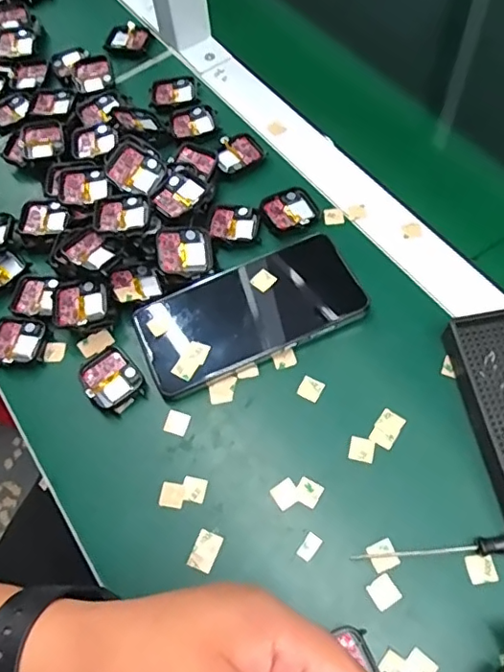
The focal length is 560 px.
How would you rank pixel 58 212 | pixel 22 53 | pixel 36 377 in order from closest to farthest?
pixel 36 377 → pixel 58 212 → pixel 22 53

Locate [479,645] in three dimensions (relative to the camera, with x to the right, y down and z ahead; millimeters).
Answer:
(127, 173, 312)

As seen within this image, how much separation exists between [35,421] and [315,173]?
0.977 feet

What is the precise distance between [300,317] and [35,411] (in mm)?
201

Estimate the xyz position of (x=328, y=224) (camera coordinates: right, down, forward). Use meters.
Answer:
(0.061, -0.089, 0.453)

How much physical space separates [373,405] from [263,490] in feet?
0.307

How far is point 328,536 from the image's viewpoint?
0.345 metres

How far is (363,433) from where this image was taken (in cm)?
37.3

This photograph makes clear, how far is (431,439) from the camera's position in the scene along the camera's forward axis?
0.368 metres

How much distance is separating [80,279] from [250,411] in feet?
0.526

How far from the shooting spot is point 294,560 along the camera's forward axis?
0.340 meters

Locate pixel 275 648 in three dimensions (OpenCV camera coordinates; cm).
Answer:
(0.9, 12.0, 21.4)

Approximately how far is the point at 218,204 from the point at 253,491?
234mm

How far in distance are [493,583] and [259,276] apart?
0.821 ft

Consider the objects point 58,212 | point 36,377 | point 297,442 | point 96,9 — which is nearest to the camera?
point 297,442

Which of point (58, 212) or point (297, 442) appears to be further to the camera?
point (58, 212)

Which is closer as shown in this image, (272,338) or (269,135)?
(272,338)

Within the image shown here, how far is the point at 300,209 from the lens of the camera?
45.7cm

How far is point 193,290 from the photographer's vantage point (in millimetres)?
424

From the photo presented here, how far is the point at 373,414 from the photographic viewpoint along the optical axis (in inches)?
14.91

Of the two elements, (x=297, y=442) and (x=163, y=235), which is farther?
(x=163, y=235)

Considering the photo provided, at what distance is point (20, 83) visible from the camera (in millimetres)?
553

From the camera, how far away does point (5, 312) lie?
433mm
